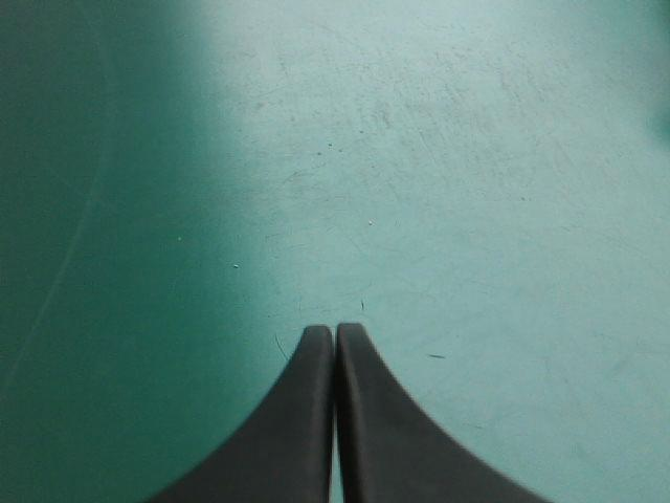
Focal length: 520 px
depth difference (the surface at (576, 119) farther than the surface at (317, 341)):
33.0cm
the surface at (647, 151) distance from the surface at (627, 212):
7.8cm
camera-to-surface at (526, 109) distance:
44.3cm
